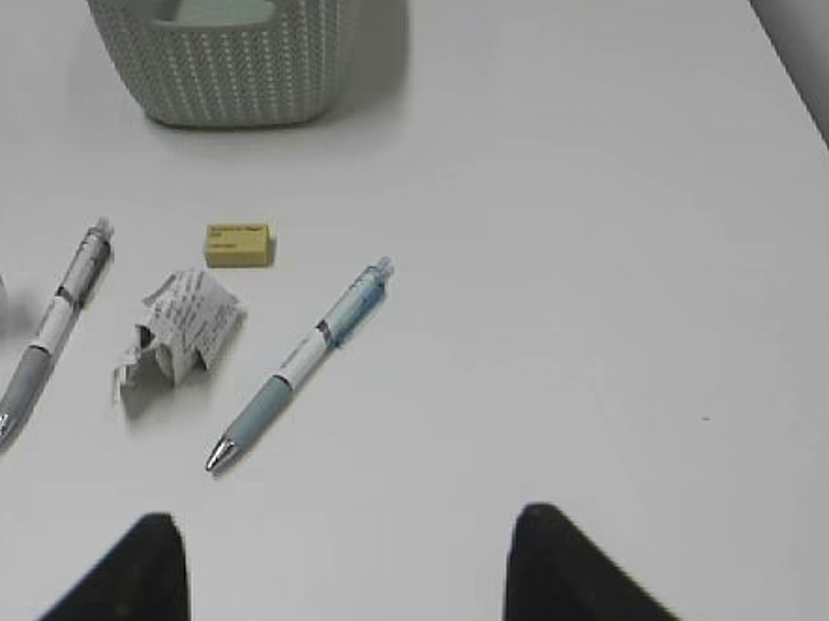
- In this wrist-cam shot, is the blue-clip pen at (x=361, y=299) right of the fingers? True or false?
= true
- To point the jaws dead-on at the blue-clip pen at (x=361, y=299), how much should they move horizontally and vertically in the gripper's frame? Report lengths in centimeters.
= right: 1.2, then down: 7.1
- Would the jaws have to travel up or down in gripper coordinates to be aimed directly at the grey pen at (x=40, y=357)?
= down
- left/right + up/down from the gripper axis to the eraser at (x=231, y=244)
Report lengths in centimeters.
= left: 5.3, then down: 5.4
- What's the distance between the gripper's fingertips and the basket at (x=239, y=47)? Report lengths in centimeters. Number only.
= 41.9
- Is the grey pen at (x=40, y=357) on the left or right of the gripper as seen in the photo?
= left
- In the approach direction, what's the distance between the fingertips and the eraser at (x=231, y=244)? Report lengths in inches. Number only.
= 14.1
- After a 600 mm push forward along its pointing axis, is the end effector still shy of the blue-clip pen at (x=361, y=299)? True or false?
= false
